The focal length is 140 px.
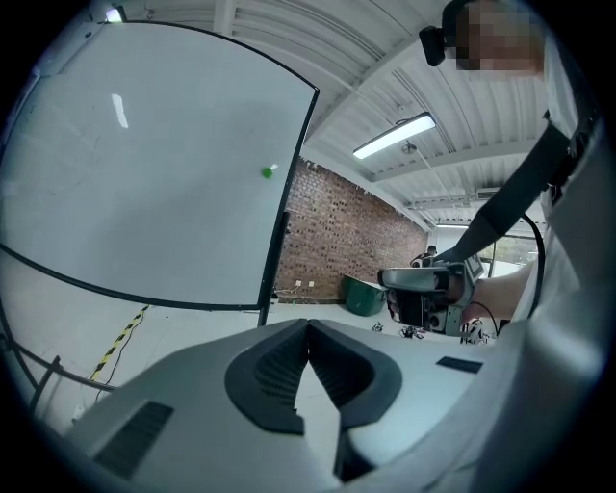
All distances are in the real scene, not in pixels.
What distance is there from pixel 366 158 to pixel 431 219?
4113 millimetres

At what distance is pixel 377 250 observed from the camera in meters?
3.922

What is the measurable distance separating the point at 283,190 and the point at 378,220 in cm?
395.2

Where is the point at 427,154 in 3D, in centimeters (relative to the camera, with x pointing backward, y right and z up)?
(-207.4, 230.8, 174.8)

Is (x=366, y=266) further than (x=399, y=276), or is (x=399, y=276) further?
(x=366, y=266)

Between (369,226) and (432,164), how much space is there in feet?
6.800

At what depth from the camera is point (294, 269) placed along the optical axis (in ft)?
9.080

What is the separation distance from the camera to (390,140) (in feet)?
5.386

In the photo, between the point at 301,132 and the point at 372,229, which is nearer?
the point at 301,132

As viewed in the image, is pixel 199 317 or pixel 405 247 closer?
pixel 199 317

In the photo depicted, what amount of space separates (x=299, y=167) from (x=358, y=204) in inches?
66.56

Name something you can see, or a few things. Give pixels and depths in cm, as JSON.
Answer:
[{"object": "magnet", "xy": [268, 173], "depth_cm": 46.2}]

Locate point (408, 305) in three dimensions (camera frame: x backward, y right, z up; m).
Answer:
(-0.197, 0.161, -0.098)

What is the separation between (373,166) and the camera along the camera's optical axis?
3.134 m

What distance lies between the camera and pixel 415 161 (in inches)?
95.98

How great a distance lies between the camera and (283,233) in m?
0.513

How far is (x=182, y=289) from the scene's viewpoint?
344mm

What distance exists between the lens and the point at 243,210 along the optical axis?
1.421ft
